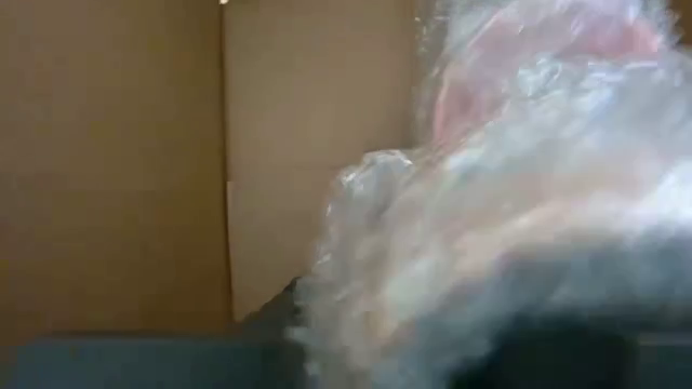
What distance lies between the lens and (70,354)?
1.38 inches

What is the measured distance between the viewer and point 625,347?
3.5cm

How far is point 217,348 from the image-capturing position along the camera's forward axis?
3.5 cm

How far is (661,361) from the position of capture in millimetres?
35

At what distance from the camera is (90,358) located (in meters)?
0.035

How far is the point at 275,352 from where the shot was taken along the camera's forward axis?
3.5 centimetres
